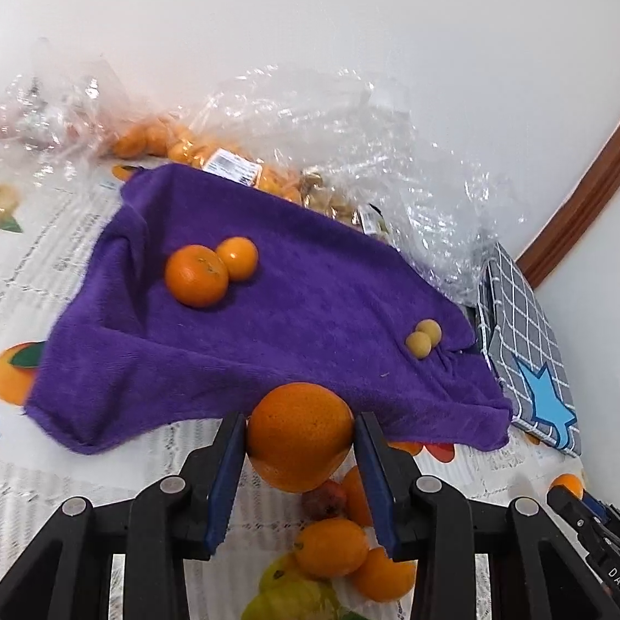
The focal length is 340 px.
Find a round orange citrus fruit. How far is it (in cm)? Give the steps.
Pixel: (239, 254)
Opposite edges: (230, 237), (250, 277)
Span in pixels = √((250 - 230)² + (277 - 237)²) = 45 px
Physical span ≈ 3.3 cm
Distance from the camera = focal length · physical span / span in pixels = 340 · 3.3 / 45 = 24.9 cm
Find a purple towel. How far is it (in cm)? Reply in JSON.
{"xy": [327, 311], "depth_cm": 28.3}
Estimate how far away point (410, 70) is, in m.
0.35
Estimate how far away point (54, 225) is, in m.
0.20
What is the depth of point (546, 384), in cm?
40.4
